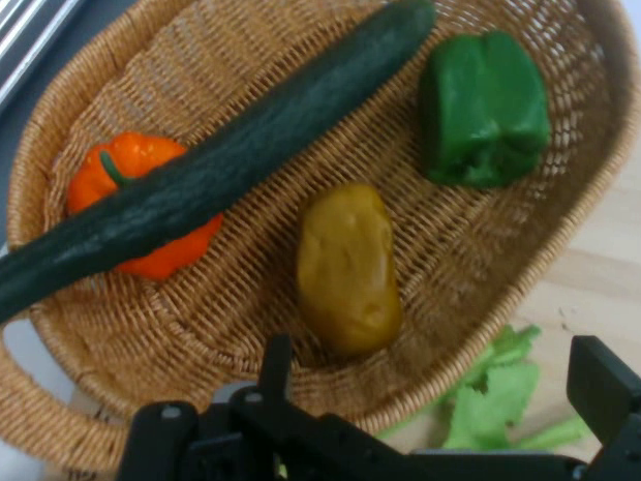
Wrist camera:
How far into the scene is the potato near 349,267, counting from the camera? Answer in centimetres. I'd say 31.6 centimetres.
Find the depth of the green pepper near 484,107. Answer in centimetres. Its depth is about 33.3 centimetres.
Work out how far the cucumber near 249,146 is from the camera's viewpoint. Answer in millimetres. 319 millimetres, roughly.
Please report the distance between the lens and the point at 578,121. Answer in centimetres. 36.5 centimetres, roughly.
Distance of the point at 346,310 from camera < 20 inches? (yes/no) yes
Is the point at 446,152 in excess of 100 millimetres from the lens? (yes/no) yes
